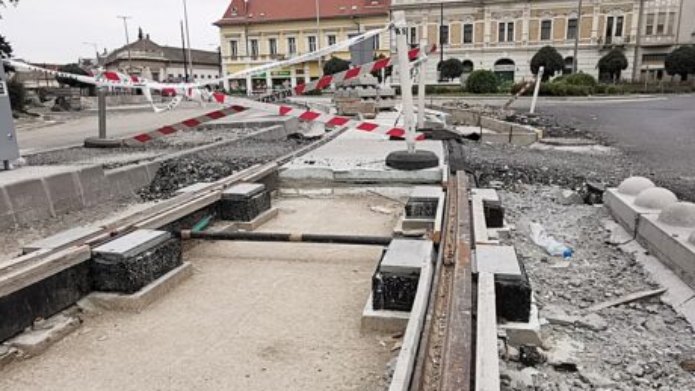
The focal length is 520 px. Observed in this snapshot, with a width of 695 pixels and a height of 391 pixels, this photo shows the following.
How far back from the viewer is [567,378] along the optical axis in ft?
8.16

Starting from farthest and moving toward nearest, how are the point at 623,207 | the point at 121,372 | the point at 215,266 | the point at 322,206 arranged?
1. the point at 322,206
2. the point at 623,207
3. the point at 215,266
4. the point at 121,372

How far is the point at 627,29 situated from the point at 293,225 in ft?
196

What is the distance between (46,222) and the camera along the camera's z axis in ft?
19.4

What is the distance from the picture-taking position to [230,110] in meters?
8.96

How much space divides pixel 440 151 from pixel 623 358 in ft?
16.8

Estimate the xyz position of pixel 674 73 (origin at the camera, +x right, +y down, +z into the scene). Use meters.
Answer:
(30.55, -11.42, 48.38)

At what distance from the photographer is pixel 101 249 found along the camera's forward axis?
3428mm

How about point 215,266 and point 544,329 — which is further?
point 215,266

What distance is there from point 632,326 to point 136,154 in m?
9.40

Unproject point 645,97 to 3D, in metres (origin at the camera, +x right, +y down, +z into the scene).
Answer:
(19.66, -6.47, 34.14)

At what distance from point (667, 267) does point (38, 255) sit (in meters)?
4.22

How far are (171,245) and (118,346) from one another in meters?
0.96

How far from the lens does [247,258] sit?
4257 mm

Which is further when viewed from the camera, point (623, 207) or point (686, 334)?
point (623, 207)

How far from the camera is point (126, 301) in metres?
3.31

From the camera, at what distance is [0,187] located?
5.55 metres

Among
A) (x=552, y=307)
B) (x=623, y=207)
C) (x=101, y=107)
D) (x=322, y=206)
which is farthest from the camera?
(x=101, y=107)

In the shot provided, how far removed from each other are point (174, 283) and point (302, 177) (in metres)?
3.00

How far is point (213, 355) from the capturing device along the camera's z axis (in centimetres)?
278

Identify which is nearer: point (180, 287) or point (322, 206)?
point (180, 287)

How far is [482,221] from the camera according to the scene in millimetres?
4101

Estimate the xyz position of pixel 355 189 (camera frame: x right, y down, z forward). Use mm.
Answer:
(104, -73, 6372)
